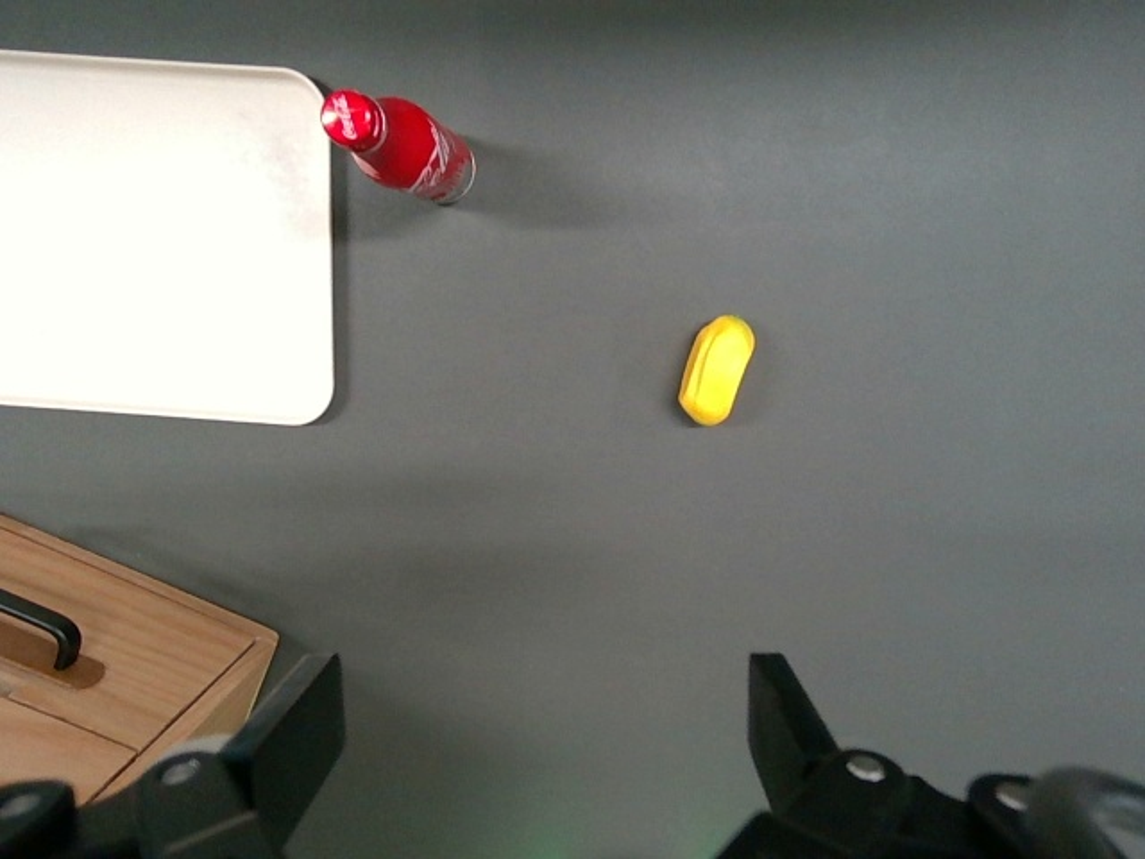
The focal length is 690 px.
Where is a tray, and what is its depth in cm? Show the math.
Location: (165, 187)
Edges: (166, 61), (166, 414)
Size in the image = 414 - 61 = 353 px
Physical size ~ 26.6 cm
Distance = focal length * physical size / size in the image = 690 * 26.6 / 353 = 52.0 cm
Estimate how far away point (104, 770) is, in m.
0.41
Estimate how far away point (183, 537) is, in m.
0.58
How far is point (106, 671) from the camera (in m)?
0.48
